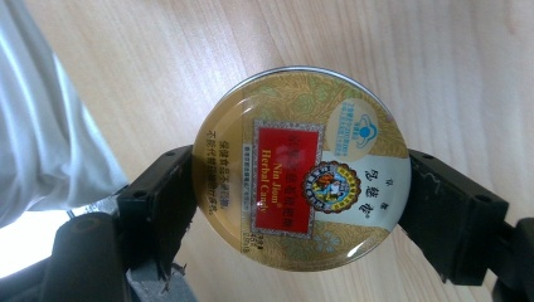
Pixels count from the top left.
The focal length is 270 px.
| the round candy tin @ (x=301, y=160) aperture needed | 0.07 metres |
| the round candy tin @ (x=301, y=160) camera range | 0.08 metres |
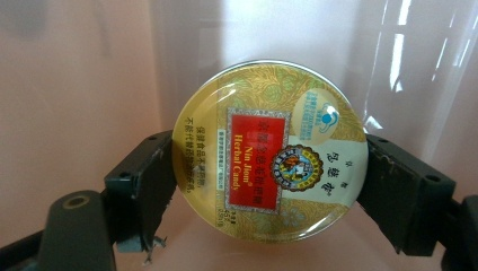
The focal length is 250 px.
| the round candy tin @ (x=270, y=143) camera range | 0.08 metres |
